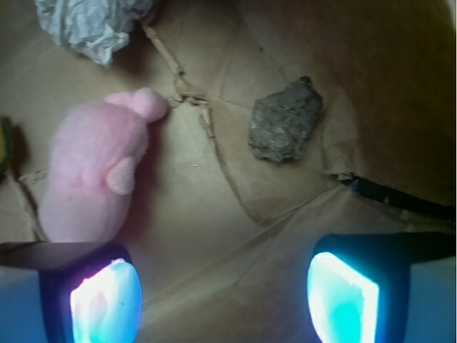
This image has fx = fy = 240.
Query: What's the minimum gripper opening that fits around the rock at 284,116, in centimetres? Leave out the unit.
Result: 2.9
